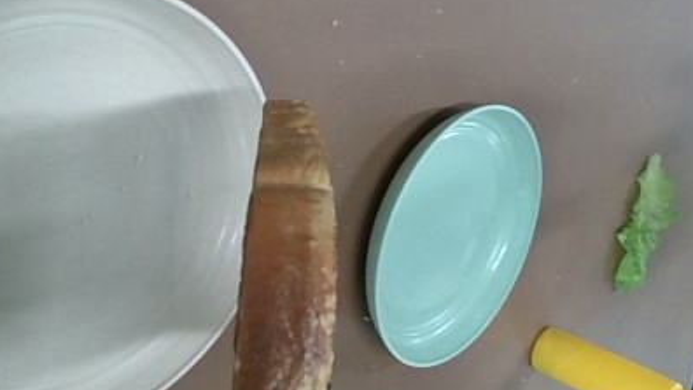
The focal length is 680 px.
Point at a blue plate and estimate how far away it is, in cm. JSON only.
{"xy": [455, 221], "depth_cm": 53.3}
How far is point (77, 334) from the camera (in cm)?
31.2
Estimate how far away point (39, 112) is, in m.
0.276
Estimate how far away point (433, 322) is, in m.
0.540
